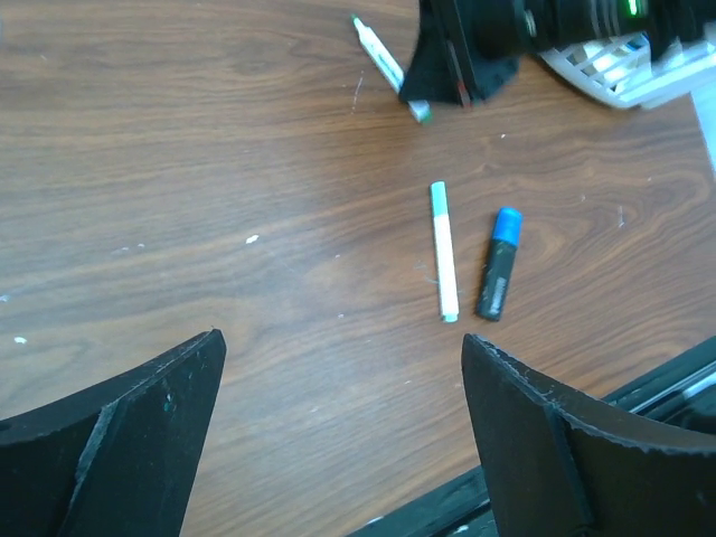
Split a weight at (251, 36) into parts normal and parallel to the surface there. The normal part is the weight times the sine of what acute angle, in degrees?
90°.
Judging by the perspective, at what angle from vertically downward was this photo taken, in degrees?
25°.
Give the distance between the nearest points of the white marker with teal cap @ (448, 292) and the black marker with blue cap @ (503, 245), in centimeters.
2 centimeters.
